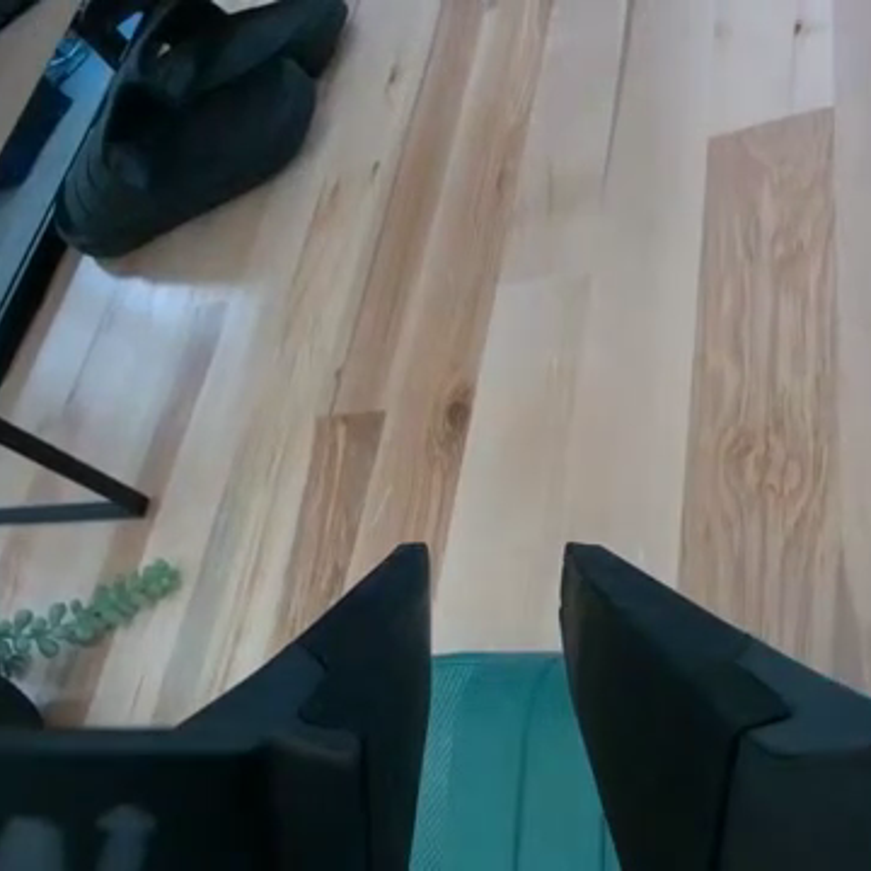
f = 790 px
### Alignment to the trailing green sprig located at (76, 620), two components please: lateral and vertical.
18.0 centimeters to the left, 15.2 centimeters down

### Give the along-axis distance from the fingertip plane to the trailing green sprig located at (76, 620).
about 22.5 centimeters

